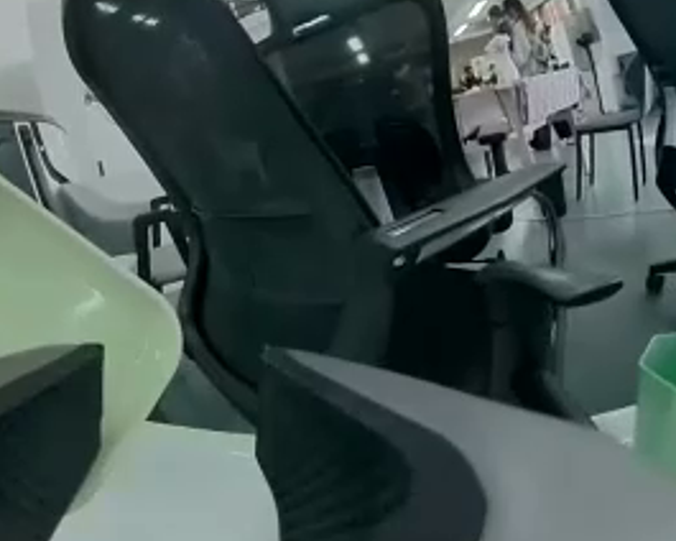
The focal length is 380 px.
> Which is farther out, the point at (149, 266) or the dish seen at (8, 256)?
the point at (149, 266)
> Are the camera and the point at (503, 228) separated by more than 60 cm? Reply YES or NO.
YES
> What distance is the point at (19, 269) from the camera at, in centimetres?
around 9.9 cm
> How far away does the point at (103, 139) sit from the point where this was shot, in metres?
around 1.756 m
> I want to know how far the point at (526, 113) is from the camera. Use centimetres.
around 189.4 cm
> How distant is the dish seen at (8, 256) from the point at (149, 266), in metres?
around 0.982 m
